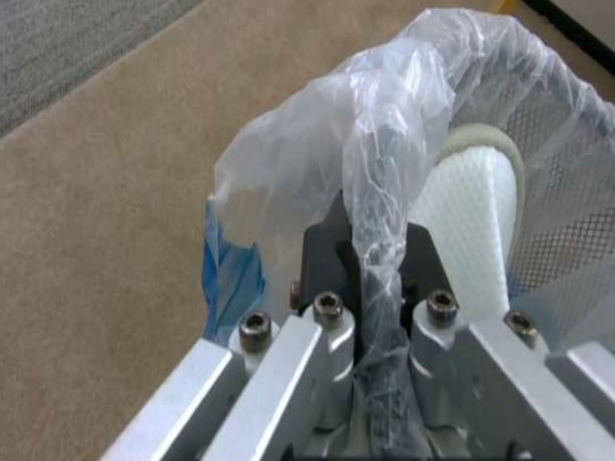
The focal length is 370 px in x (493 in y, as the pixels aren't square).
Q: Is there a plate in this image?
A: no
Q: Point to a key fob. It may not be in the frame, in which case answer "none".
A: none
